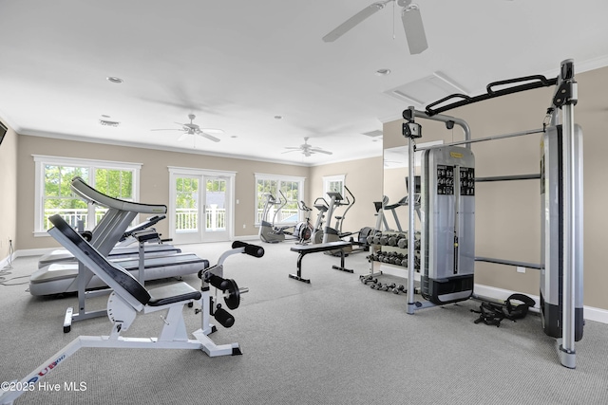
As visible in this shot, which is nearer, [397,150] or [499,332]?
[499,332]

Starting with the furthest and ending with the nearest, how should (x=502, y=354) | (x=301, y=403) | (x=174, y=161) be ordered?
1. (x=174, y=161)
2. (x=502, y=354)
3. (x=301, y=403)

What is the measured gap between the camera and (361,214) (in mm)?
8461

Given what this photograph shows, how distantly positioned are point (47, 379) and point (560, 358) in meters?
3.47

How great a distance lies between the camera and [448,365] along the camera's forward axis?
2053mm

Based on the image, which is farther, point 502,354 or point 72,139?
point 72,139

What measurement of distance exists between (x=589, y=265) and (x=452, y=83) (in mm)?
2414

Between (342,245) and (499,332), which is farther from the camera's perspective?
(342,245)

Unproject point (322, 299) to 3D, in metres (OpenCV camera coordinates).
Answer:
(0.22, 1.14, 3.46)

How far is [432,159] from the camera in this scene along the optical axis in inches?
123

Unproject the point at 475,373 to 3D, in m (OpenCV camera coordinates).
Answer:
(1.14, 1.14, 1.96)

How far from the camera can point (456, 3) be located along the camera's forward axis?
2135mm

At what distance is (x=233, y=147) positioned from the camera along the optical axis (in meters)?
7.57

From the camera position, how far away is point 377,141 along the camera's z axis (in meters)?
6.73

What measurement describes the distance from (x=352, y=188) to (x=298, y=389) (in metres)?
7.33

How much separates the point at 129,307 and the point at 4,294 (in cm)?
308

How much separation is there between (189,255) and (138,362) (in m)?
2.65

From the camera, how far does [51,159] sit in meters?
6.17

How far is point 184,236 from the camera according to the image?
7879 mm

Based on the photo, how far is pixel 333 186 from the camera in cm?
949

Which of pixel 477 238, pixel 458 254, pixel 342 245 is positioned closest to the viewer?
pixel 458 254

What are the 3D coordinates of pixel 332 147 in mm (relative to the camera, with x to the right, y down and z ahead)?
(730, -1388, 7418)

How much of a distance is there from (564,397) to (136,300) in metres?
2.59
